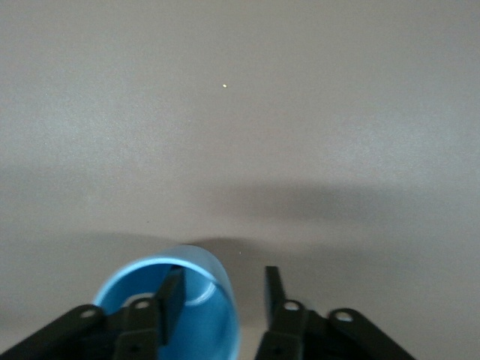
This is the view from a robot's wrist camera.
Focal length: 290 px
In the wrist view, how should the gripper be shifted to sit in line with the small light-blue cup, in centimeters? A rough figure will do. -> left by 2 centimetres; down by 5 centimetres
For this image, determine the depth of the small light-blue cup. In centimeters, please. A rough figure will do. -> 21 centimetres
